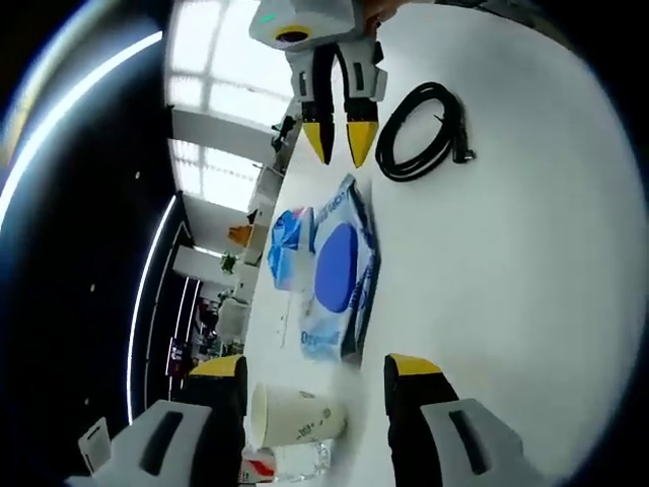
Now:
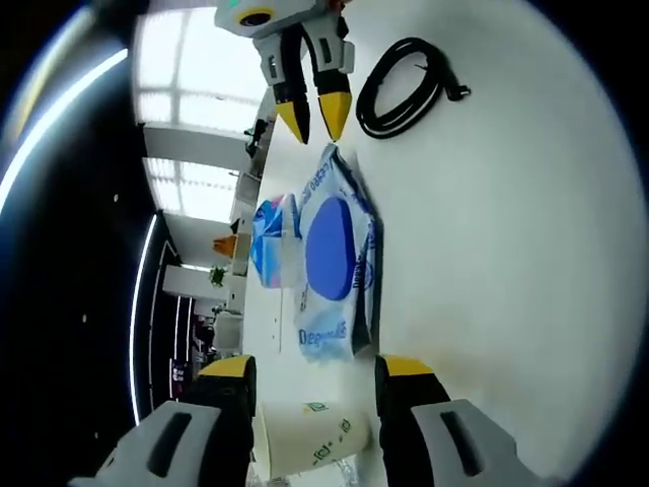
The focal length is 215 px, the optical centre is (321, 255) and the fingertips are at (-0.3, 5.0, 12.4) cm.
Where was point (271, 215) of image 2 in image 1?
[290, 226]
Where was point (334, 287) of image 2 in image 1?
[335, 302]
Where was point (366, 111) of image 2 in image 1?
[385, 152]
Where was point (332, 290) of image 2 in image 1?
[333, 304]
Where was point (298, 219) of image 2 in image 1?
[314, 234]
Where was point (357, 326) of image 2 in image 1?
[347, 338]
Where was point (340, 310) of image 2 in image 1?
[337, 321]
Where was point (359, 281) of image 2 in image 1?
[354, 302]
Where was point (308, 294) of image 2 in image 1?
[313, 303]
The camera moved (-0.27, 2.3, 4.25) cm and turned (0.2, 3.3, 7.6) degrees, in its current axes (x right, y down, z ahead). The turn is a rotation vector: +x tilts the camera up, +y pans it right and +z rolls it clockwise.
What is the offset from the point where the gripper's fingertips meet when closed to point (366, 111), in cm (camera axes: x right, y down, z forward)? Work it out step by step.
Same point in image 1: (385, 152)
Lens distortion: too large to triangulate
Depth ~ 19.9 cm
Right of the camera ~ 5.1 cm
Down from the camera ~ -16.4 cm
Offset = (right, down, depth) - fingertips = (5.1, -16.4, 19.9) - (-0.3, 5.0, 12.4) = (5.4, -21.4, 7.5) cm
Would the fingertips close on that exact spot? no
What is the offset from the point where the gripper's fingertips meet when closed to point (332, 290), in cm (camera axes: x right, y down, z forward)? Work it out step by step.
Same point in image 1: (333, 304)
Lens distortion: too large to triangulate
Depth ~ 20.2 cm
Right of the camera = (x - centre x) * depth / focal length = (332 - 321) * 20.2 / 215 = 1.0 cm
Down from the camera = (y - centre y) * depth / focal length = (290 - 255) * 20.2 / 215 = 3.3 cm
Offset = (right, down, depth) - fingertips = (1.0, 3.3, 20.2) - (-0.3, 5.0, 12.4) = (1.3, -1.7, 7.8) cm
Would the fingertips close on that exact spot? no
